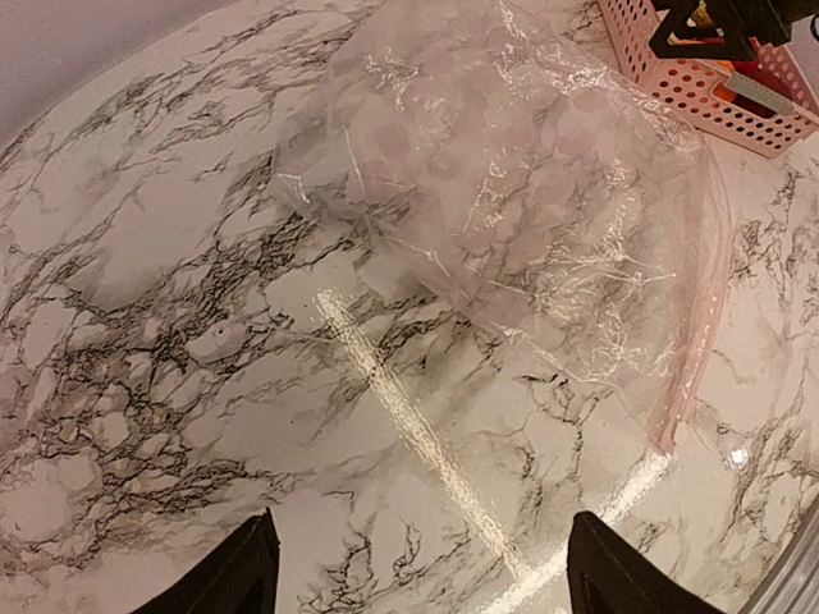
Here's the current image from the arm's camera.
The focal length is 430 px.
1. In 3D, how far are the fingertips from the basket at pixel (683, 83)?
The Euclidean distance from the gripper fingertips to the basket is 0.388 meters.
